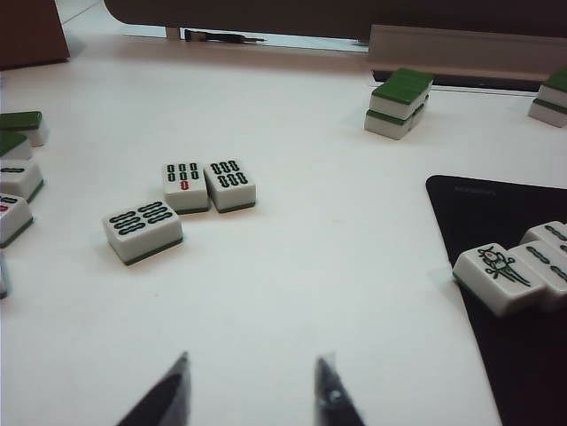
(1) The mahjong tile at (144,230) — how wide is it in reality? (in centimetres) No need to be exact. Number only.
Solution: 5
